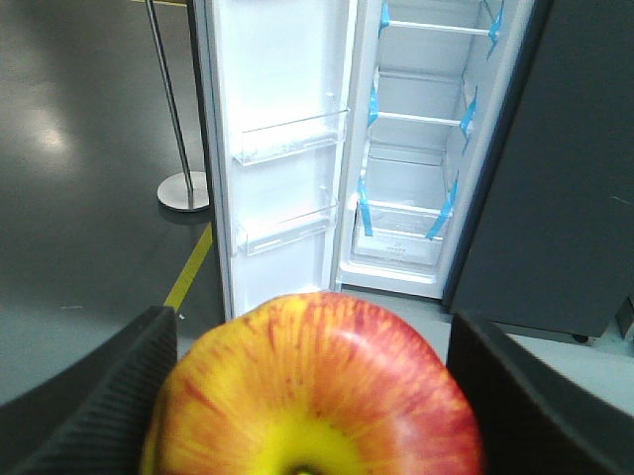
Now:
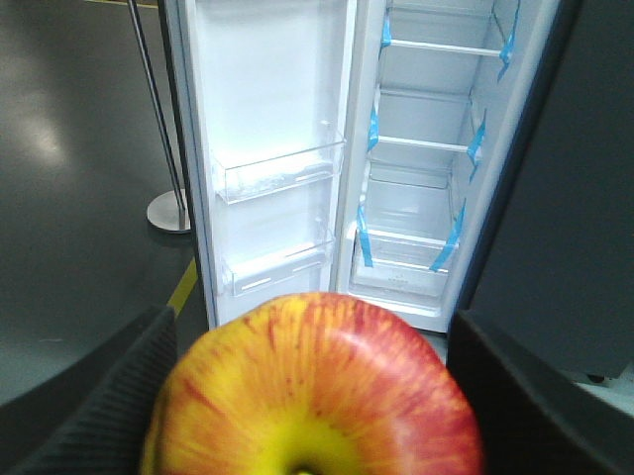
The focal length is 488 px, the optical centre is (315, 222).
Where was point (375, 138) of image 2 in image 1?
[375, 113]
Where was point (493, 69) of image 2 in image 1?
[484, 48]
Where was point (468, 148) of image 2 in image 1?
[460, 123]
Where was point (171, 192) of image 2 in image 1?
[181, 174]
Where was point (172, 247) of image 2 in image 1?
[183, 225]
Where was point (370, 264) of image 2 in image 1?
[370, 234]
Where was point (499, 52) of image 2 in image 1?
[488, 31]
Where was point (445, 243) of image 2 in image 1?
[440, 212]
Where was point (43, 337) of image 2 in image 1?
[64, 305]
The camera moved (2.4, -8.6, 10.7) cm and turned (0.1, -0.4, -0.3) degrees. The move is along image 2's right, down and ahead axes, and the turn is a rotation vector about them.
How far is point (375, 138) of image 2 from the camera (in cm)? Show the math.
In image 1: (375, 113)
Lens distortion: small
With the camera's turn undone = (375, 113) rotated by (-0.1, 0.4, 0.3) degrees = (379, 114)
Parallax in y = 114 − 138 = -24 px
Pixels from centre = 114 − 222 = -108 px
Depth = (focal length × move down − pixels from centre × move ahead) ÷ parallax = (488 × (-8.6) − (-108) × 10.7) ÷ (-24) = (-4196.8 − (-1155.6)) ÷ (-24) = -3041.2 ÷ (-24) = 126.7 cm
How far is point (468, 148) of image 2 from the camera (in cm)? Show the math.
In image 1: (460, 123)
Lens distortion: small
With the camera's turn undone = (460, 123) rotated by (-0.1, 0.4, 0.3) degrees = (464, 124)
Parallax in y = 124 − 148 = -24 px
Pixels from centre = 124 − 222 = -98 px
Depth = (focal length × move down − pixels from centre × move ahead) ÷ parallax = (488 × (-8.6) − (-98) × 10.7) ÷ (-24) = (-4196.8 − (-1048.6)) ÷ (-24) = -3148.2 ÷ (-24) = 131.2 cm
